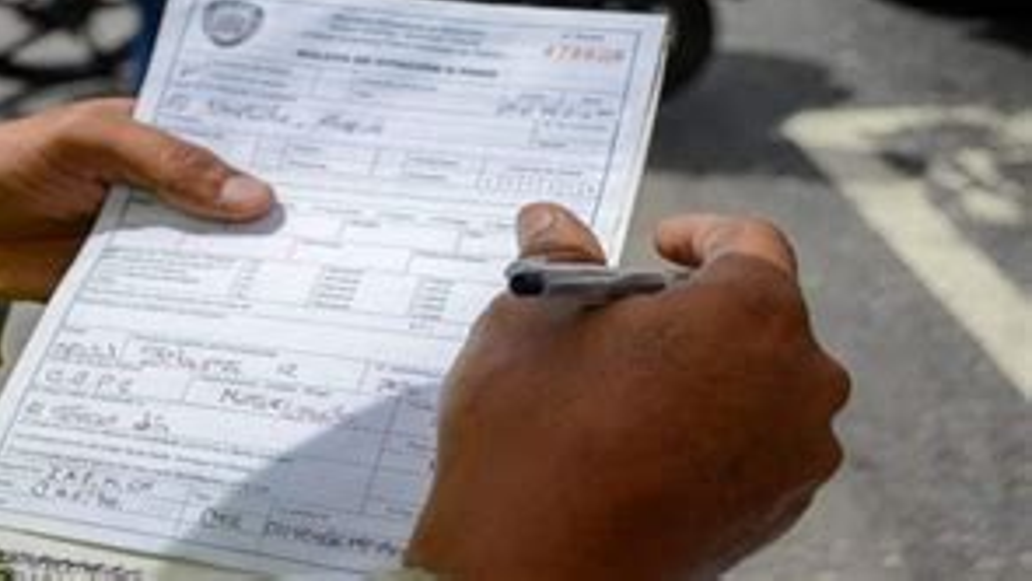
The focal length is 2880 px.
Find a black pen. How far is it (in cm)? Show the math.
Location: (582, 281)
Edges: (505, 274), (680, 278)
Span in pixels = √((680 − 505)² + (278 − 274)²) = 175 px
Physical span ≈ 5.7 cm
Depth = focal length × physical span ÷ span in pixels = 2880 × 5.7 ÷ 175 = 93.8 cm
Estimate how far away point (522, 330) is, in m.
0.934
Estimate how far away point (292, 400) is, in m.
1.057
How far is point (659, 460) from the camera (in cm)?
90.1
